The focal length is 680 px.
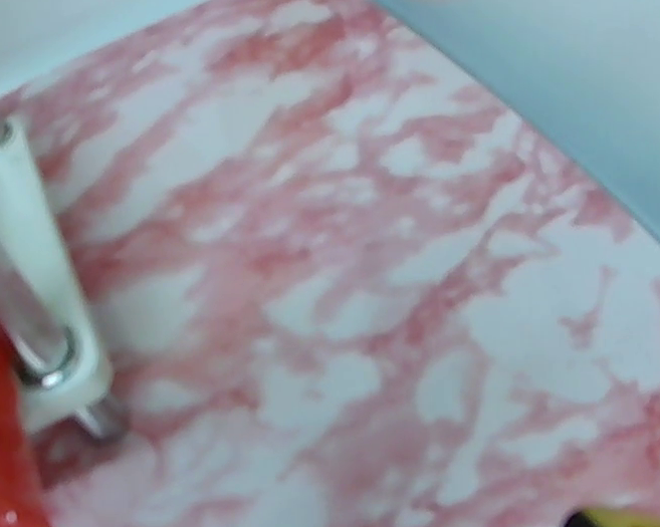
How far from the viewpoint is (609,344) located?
0.296 meters

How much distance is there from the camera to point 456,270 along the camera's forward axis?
0.332m

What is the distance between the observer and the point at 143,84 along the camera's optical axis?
0.461m

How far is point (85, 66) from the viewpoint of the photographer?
0.489 m

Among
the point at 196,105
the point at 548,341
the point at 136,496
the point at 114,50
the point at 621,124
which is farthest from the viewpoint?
the point at 114,50

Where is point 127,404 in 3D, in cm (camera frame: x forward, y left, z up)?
(30.5, 9.5, -6.7)

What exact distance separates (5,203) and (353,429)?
0.200 metres

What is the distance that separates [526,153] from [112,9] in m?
0.355

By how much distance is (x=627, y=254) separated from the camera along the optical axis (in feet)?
1.068

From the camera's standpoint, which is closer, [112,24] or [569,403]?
[569,403]

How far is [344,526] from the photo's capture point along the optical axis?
0.853ft

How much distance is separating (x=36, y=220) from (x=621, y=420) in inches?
11.23

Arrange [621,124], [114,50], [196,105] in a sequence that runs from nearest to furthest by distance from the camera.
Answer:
[621,124] → [196,105] → [114,50]

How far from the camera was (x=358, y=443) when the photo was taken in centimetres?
28.3

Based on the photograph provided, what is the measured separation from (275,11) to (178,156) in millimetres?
170

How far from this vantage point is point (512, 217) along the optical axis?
0.349m

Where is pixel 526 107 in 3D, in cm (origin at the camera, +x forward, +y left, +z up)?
(46.5, -14.5, 11.1)

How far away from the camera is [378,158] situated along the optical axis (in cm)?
38.7

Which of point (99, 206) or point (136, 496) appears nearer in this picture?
point (136, 496)

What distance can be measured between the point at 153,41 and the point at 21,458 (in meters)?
0.384

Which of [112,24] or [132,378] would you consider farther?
[112,24]

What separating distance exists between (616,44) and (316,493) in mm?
292

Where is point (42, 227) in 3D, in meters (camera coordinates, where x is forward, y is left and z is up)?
(0.294, 0.134, 0.017)
